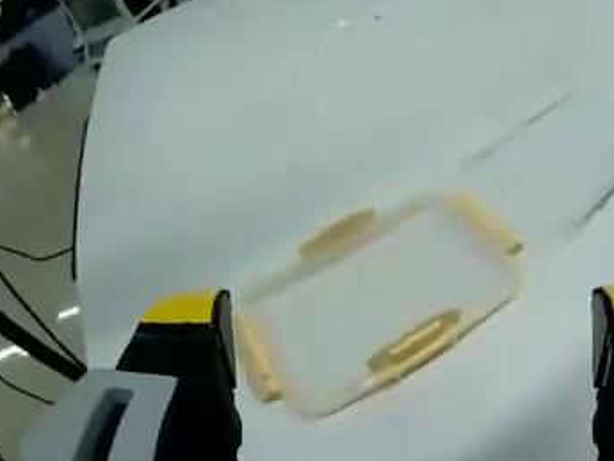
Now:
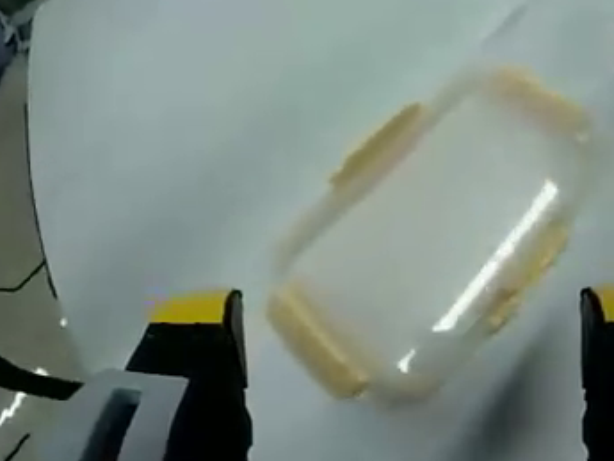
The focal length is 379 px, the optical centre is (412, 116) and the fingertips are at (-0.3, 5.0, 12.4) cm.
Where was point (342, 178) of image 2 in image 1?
[309, 251]
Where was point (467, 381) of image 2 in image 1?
[358, 414]
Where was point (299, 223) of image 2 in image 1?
[272, 274]
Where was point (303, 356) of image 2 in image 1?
[245, 363]
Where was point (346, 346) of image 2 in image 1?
[275, 363]
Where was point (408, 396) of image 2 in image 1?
[316, 412]
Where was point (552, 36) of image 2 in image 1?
[518, 169]
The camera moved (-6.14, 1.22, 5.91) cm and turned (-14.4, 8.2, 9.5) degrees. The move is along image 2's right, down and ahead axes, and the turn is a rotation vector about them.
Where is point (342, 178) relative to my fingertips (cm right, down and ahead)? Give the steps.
Same point in image 1: (309, 251)
Lens distortion: too large to triangulate
Estimated depth ≈ 21.4 cm
Right of the camera = (x − centre x) × depth ÷ focal length = (342 − 412) × 21.4 ÷ 379 = -4.0 cm
Down from the camera = (y − centre y) × depth ÷ focal length = (178 − 116) × 21.4 ÷ 379 = 3.5 cm
From the fingertips = (right, down, depth) − fingertips = (-4.0, 3.5, 21.4) − (-0.3, 5.0, 12.4) = (-3.7, -1.5, 9.0) cm
Would the fingertips close on that exact spot? no
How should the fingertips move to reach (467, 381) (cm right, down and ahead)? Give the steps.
Same point in image 1: (358, 414)
Lens distortion: too large to triangulate
Estimated depth ≈ 14.4 cm
Right of the camera ≈ 2.6 cm
Down from the camera ≈ 12.4 cm
From the fingertips = (right, down, depth) − fingertips = (2.6, 12.4, 14.4) − (-0.3, 5.0, 12.4) = (2.9, 7.4, 2.0) cm
Would the fingertips close on that exact spot? no
